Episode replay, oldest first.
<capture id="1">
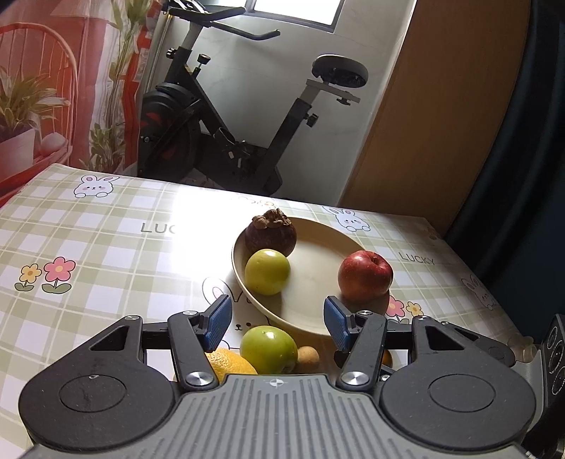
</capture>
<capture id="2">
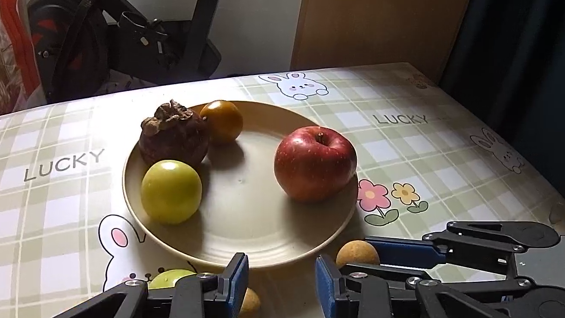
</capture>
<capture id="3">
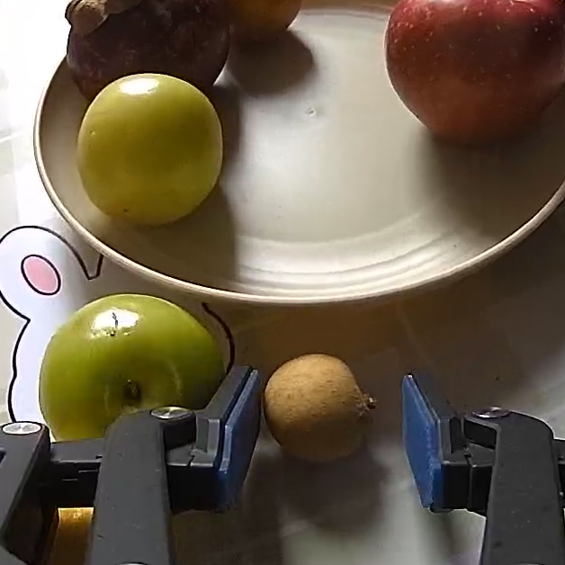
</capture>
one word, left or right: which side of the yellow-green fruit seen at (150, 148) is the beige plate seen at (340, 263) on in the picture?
right
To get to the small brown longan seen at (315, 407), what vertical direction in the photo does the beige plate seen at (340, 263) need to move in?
down
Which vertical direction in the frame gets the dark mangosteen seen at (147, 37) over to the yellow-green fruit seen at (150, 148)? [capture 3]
down
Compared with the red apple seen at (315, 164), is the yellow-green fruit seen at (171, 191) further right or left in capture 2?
left
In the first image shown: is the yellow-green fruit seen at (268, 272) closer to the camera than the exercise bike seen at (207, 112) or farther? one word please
closer
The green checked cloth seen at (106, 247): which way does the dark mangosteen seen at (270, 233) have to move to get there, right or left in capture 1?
left
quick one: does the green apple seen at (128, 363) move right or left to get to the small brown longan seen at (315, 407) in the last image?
right
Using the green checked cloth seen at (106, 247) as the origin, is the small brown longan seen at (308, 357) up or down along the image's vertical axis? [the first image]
down
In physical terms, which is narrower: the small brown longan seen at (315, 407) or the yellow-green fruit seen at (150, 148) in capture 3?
the small brown longan
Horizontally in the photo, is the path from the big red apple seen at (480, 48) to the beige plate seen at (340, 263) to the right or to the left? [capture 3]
left
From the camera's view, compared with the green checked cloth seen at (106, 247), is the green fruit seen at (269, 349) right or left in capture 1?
right
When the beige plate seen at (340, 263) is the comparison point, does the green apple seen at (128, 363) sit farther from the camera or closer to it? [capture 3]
closer
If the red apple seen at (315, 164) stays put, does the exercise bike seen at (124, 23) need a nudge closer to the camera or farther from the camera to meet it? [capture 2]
closer
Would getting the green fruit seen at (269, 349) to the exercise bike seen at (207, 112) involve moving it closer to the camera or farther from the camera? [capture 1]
farther
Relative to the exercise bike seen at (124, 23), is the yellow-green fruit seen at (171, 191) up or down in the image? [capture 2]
down
